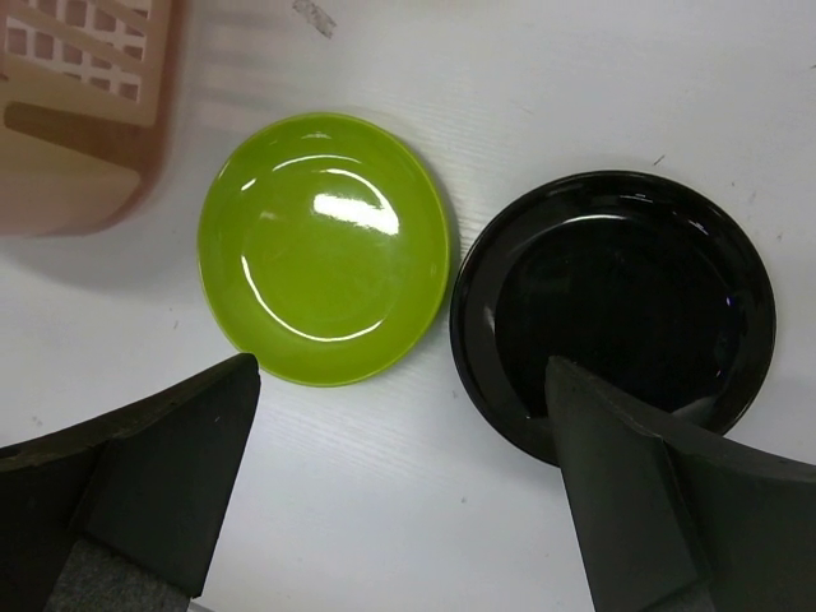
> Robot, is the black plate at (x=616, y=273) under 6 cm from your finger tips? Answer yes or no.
No.
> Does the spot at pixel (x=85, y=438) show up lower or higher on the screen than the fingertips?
Lower.
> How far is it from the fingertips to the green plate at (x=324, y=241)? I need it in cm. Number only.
15.3
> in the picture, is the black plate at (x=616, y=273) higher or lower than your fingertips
Higher.
